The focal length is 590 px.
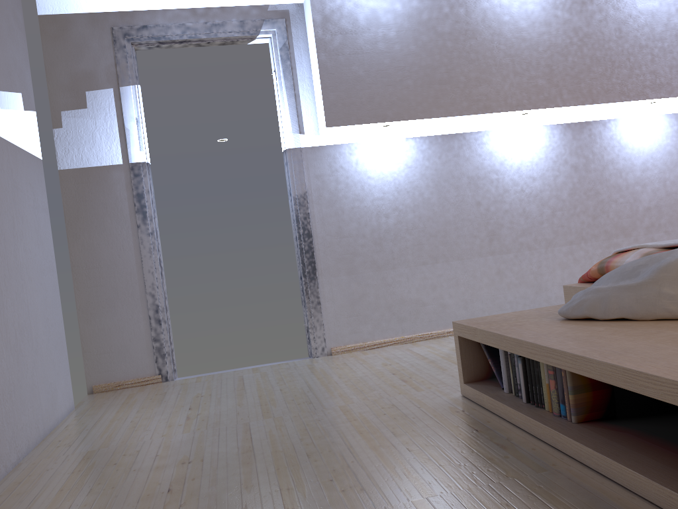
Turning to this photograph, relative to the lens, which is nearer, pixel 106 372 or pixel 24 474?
pixel 24 474

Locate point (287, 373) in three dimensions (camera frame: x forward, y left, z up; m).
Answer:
(3.29, 0.29, -0.67)

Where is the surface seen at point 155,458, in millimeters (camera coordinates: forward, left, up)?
(2091, 654, -728)

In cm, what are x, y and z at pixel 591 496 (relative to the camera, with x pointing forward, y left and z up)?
(140, -60, -58)

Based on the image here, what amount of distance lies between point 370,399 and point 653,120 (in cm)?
305

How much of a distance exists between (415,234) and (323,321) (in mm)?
816

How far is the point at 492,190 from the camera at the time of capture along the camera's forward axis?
3.89 m

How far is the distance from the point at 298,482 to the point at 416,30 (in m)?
2.81

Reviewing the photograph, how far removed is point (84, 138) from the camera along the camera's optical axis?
3.42 metres

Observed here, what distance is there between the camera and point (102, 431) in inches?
100

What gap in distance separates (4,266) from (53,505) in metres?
1.04

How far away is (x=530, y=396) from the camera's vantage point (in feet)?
6.57

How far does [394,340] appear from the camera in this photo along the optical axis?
373cm

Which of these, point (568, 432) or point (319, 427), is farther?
point (319, 427)

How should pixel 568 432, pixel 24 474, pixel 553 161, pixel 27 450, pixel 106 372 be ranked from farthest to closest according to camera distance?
1. pixel 553 161
2. pixel 106 372
3. pixel 27 450
4. pixel 24 474
5. pixel 568 432

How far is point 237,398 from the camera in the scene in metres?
2.84

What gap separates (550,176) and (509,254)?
609mm

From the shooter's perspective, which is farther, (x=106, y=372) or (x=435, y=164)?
(x=435, y=164)

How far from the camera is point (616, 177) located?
13.3ft

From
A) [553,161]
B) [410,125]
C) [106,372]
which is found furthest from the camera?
[553,161]

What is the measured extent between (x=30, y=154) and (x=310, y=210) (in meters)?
1.56

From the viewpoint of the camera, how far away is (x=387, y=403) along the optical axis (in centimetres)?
243

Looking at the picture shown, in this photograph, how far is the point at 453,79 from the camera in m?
3.61
